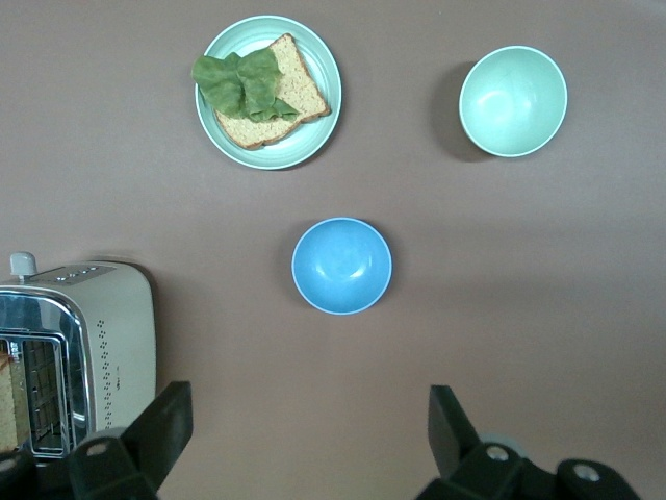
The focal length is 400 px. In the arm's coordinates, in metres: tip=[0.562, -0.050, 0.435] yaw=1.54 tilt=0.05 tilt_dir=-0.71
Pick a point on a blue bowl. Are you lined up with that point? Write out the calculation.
Blue bowl: at (340, 263)
Going straight down, the gripper lands at: (338, 259)
Offset right in the picture ≈ 0.003 m
Offset up in the picture ≈ -0.005 m
Picture right, in the arm's axes = (cos(yaw), sin(yaw)) = (cos(1.54), sin(1.54)) = (0.031, 1.000)
Picture up, in the arm's axes = (-sin(yaw), cos(yaw)) = (-1.000, 0.031)
Move = offset right × picture right + offset up × picture up = 0.003 × (0.031, 1.000) + (-0.005) × (-1.000, 0.031) = (0.005, 0.003) m
Goal = tip + move = (0.562, -0.050) + (0.005, 0.003) = (0.567, -0.047) m
Distance to move = √(0.005² + 0.003²) = 0.006 m
Lined up (within 0.02 m)? 0.006 < 0.02, so yes
